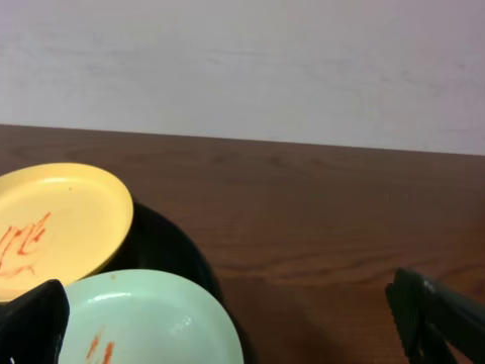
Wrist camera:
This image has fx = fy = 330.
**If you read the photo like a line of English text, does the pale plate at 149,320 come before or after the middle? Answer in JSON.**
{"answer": "before"}

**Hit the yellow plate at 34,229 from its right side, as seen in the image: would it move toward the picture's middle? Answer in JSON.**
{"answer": "no"}

